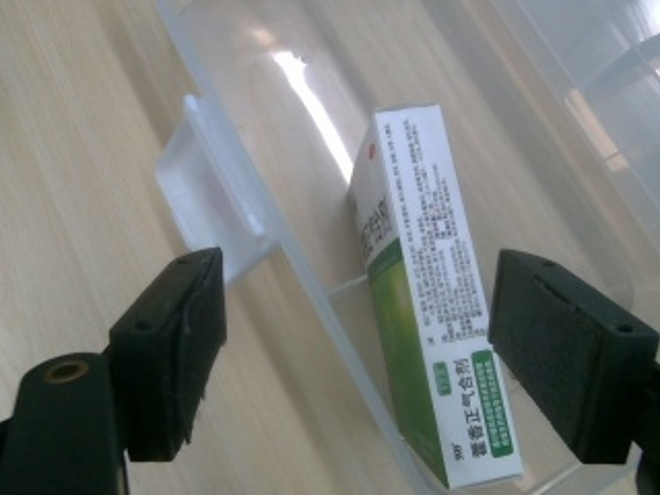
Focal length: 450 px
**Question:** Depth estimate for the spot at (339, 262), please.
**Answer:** 26.0 centimeters

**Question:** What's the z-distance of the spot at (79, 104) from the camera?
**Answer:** 26.8 centimeters

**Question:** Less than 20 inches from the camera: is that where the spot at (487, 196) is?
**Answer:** yes

